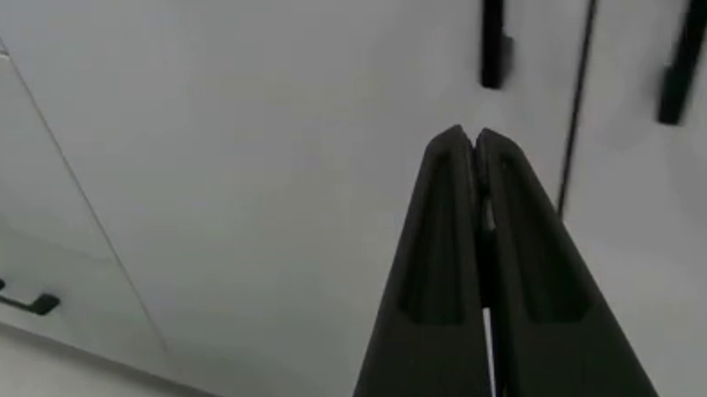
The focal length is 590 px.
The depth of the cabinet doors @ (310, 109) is 33 cm.
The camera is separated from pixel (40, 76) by 43 cm.
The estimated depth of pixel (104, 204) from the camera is 51 cm.
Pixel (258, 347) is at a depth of 56 cm.
